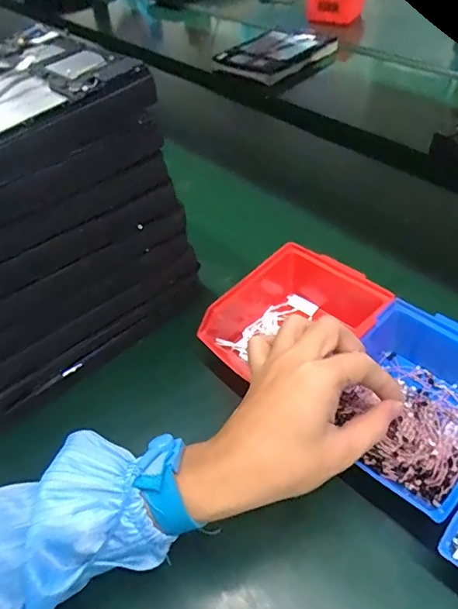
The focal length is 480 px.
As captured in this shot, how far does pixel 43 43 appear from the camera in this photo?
39.7 centimetres

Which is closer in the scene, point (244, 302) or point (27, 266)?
point (27, 266)

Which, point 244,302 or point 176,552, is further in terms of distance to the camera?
point 244,302

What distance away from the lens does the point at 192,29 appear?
155.8cm

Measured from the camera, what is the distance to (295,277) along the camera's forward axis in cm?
50.3

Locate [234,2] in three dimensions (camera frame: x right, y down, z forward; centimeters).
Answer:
(1.6, -92.9, 147.8)

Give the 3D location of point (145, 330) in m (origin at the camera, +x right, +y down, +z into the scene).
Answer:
(-0.083, 0.026, 0.480)

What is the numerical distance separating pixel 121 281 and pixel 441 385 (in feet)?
0.959

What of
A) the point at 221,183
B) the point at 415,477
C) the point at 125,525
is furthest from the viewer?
the point at 221,183

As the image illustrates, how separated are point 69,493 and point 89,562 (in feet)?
0.149

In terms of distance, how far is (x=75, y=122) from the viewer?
0.329m

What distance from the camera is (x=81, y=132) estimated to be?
1.090 ft

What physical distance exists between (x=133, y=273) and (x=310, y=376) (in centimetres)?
20.7

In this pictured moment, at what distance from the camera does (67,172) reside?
1.096 ft

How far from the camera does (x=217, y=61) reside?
37.30 inches

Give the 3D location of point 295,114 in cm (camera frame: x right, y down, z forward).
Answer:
(11.9, -34.2, 86.4)

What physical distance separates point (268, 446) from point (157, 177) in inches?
9.12

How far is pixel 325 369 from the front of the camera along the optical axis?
29.7cm

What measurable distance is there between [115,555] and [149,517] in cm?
3.5

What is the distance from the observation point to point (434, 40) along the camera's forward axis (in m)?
2.088

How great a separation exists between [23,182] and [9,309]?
106 mm

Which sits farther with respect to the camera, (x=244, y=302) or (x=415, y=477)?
(x=244, y=302)

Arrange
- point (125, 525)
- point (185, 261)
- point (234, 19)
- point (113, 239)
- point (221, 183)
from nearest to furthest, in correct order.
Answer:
1. point (125, 525)
2. point (113, 239)
3. point (185, 261)
4. point (221, 183)
5. point (234, 19)
